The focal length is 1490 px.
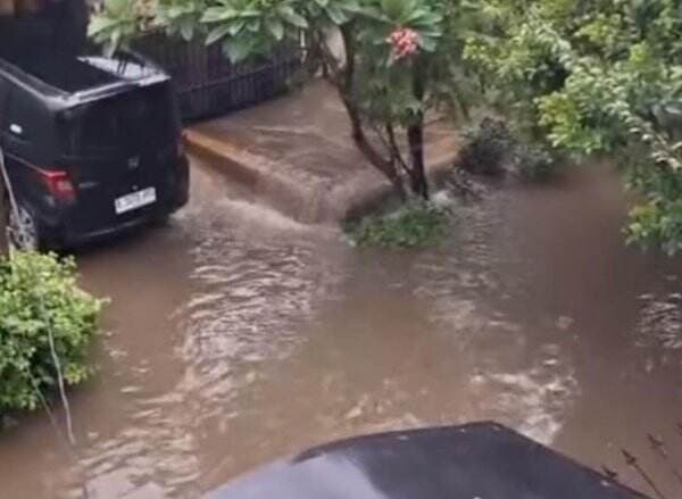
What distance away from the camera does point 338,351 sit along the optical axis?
32.9 ft

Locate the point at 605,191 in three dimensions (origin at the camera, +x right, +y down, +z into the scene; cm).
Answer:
(220, -48, 1244)

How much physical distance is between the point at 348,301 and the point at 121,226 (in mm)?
1879

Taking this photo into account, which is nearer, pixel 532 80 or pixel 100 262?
pixel 532 80

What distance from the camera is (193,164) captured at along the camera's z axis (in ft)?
42.8

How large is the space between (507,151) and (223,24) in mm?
3874

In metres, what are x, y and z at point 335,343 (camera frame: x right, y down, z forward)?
(-0.03, 0.64, 10.14)

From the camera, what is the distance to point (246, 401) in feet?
30.9

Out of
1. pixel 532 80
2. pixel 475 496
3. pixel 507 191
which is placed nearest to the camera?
pixel 475 496

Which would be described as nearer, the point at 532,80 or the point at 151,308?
the point at 532,80

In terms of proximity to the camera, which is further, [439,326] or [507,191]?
[507,191]

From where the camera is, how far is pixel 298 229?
11836 mm

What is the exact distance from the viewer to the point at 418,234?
11516mm

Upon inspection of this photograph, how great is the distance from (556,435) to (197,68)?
19.6 ft

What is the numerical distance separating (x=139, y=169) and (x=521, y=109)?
343cm

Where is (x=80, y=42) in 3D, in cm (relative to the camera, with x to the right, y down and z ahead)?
(-208, -165, 1189)

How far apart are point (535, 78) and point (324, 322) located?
2.81 m

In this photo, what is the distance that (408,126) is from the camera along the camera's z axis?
38.3 feet

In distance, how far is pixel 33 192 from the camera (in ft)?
36.2

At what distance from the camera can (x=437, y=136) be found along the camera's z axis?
13.2 metres

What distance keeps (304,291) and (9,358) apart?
2.65m

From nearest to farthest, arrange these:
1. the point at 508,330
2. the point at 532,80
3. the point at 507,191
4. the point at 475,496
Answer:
the point at 475,496, the point at 532,80, the point at 508,330, the point at 507,191

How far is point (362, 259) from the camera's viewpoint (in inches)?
445
